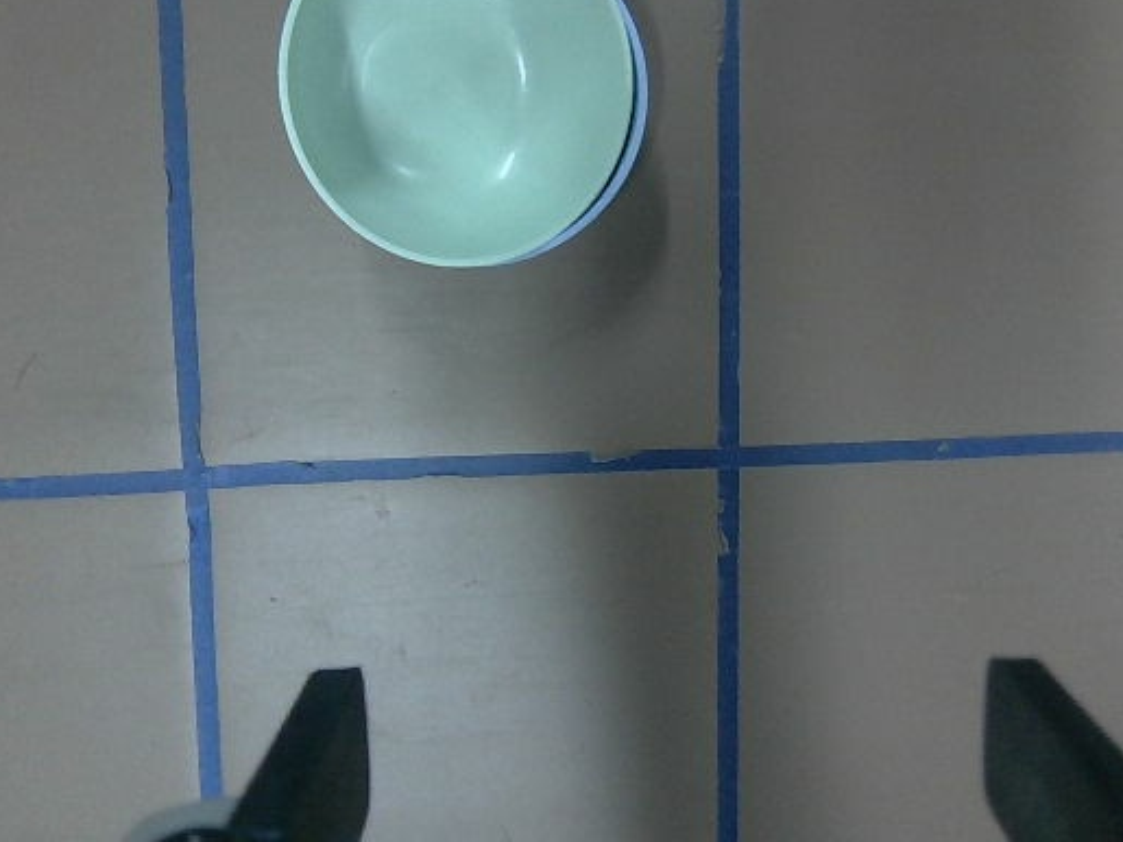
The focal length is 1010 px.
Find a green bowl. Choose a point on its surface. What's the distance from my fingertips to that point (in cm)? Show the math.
Where the fingertips would meet: at (668, 685), depth ≈ 16.0 cm
Green bowl: at (456, 57), depth ≈ 43.5 cm
Forward = object depth - fingertip depth = 43.5 - 16.0 = 27.5 cm
Right of the fingertips ≈ -7.0 cm
Down from the fingertips ≈ -17.1 cm
Straight-line distance = sqrt(forward^2 + right^2 + down^2) = sqrt(27.5^2 + (-7.0)^2 + (-17.1)^2) = 33.1 cm
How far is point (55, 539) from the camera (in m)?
0.453
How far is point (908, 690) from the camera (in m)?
0.491
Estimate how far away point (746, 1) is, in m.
0.454
